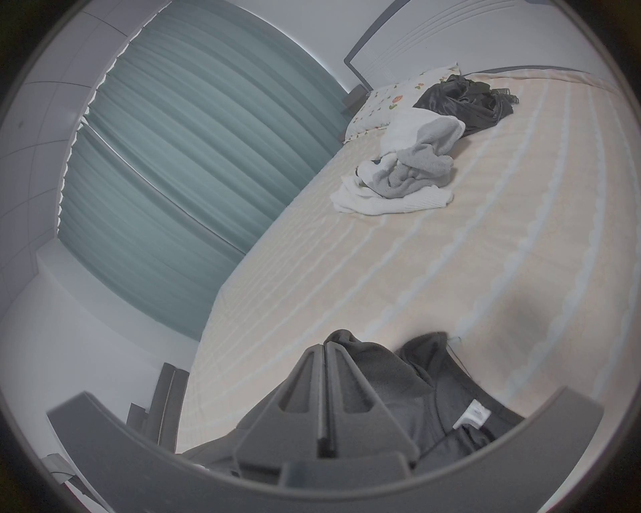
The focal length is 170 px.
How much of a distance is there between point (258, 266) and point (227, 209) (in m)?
0.886

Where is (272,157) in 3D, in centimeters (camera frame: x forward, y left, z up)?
(130.9, 39.8, 82.6)

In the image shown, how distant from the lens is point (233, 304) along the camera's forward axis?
2.637 ft

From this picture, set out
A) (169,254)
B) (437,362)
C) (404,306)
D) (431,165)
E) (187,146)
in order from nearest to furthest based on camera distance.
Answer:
(437,362) → (404,306) → (431,165) → (187,146) → (169,254)

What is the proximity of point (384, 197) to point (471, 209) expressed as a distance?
6.40 inches

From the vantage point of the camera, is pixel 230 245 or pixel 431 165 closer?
pixel 431 165

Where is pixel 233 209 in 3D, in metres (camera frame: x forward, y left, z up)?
(1.415, 0.770, 0.413)

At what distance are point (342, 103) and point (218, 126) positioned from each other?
1.083 metres

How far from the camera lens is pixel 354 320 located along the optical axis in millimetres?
246

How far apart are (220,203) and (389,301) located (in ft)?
5.199

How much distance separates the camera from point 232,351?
51.0 centimetres

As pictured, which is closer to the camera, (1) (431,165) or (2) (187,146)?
(1) (431,165)

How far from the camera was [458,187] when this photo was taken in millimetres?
229

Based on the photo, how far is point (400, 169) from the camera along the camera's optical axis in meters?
0.279

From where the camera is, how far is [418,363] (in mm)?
143

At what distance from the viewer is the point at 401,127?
12.34 inches

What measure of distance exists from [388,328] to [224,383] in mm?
543

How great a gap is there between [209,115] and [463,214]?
173.0 centimetres

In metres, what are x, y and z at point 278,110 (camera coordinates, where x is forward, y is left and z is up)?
(1.137, 0.339, 1.196)

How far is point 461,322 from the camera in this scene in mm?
141

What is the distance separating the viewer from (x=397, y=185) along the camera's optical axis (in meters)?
0.287

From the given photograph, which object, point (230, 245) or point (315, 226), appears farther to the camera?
point (230, 245)

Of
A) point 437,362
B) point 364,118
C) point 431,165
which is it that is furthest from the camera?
point 364,118
